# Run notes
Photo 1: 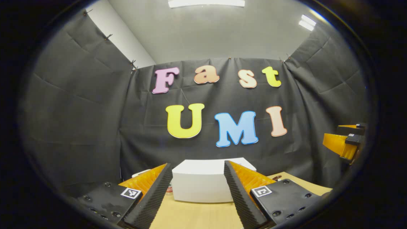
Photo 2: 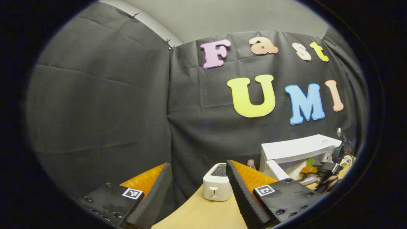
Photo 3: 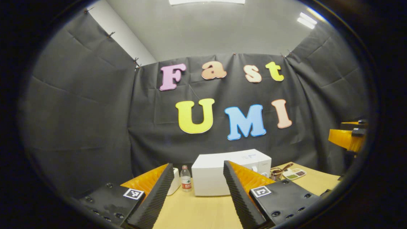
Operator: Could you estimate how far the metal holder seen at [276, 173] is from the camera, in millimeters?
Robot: 532
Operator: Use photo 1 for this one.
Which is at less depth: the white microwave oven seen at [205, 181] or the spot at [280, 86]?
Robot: white microwave oven seen at [205, 181]
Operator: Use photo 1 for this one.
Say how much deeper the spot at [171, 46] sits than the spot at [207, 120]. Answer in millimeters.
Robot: 1230
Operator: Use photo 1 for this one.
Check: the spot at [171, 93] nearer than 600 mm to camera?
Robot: nope
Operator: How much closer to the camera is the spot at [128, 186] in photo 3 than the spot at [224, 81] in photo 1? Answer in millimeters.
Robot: 1037
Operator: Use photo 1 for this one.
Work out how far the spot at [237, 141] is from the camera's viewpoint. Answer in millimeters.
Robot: 900
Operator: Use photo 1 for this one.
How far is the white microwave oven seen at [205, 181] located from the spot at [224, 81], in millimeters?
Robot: 1003
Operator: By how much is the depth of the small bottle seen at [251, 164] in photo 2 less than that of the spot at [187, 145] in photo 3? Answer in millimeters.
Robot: 449
